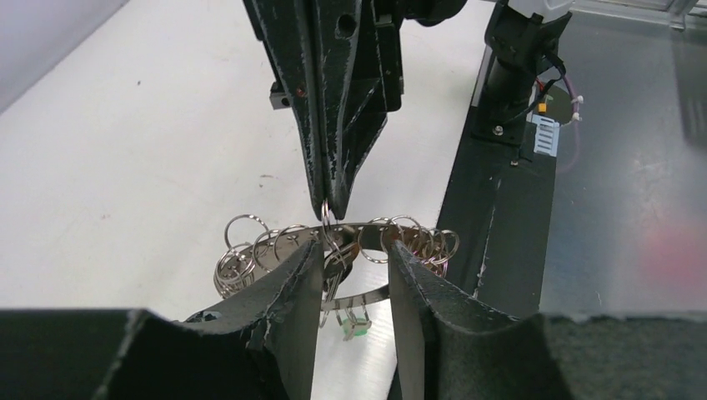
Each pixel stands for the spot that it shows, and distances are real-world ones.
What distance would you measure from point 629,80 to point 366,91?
577 millimetres

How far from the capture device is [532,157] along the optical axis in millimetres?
481

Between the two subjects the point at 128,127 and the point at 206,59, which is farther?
the point at 206,59

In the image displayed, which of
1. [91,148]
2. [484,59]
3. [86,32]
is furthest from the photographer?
[86,32]

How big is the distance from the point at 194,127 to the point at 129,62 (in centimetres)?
19.5

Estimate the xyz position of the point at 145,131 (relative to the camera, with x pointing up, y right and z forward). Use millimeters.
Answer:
(103, -301, 508)

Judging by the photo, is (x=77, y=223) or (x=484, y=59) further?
(x=484, y=59)

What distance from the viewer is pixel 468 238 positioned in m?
0.424

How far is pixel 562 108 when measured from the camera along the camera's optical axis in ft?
1.728

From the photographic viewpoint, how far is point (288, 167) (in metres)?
0.476

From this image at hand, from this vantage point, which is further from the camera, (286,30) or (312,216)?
(312,216)

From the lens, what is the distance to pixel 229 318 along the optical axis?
0.071 metres

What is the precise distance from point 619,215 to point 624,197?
3.2 cm

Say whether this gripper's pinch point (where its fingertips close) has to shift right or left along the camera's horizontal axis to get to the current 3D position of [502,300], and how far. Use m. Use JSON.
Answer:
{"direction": "right", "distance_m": 0.156}

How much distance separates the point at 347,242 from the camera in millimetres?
166

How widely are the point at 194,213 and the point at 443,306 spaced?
1.391ft

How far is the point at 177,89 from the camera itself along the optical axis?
547 mm

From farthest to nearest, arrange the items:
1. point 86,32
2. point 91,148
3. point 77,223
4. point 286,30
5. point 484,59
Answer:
point 86,32, point 484,59, point 91,148, point 77,223, point 286,30

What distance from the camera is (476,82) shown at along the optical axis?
1.812ft

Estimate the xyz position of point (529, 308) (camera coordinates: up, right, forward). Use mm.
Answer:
(-112, 182, 382)

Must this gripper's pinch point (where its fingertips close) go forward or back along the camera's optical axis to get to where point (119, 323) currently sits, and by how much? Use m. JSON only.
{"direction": "back", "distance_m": 0.116}

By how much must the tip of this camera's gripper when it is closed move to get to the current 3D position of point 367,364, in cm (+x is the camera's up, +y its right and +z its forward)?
(-14.0, 1.0, 20.7)

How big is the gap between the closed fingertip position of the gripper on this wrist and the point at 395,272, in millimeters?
46

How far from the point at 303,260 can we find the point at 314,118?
0.197 feet

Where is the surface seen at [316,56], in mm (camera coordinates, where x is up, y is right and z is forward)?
(60, -17, 146)

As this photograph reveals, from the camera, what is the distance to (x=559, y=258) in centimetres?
41.1

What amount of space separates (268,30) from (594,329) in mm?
152
